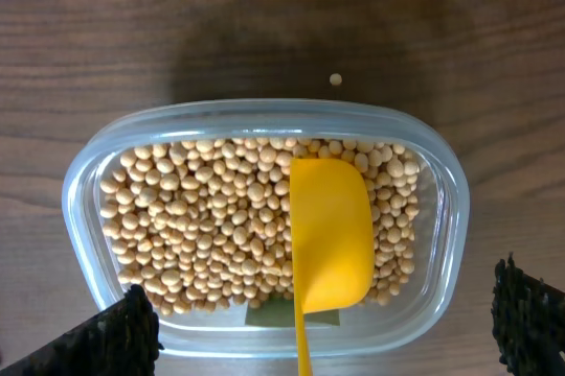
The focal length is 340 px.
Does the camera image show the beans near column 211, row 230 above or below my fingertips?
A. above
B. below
A. above
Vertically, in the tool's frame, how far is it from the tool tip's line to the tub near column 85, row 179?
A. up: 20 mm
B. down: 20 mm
A. up: 20 mm
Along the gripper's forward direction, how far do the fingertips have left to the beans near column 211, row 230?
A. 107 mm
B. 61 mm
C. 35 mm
B. 61 mm
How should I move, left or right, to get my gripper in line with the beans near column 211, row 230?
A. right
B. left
B. left
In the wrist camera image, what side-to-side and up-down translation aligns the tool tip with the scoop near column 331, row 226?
right: 7 mm and up: 2 mm
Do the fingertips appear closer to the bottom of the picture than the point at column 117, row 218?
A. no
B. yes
B. yes
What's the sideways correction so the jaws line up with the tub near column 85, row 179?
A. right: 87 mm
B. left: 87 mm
B. left: 87 mm
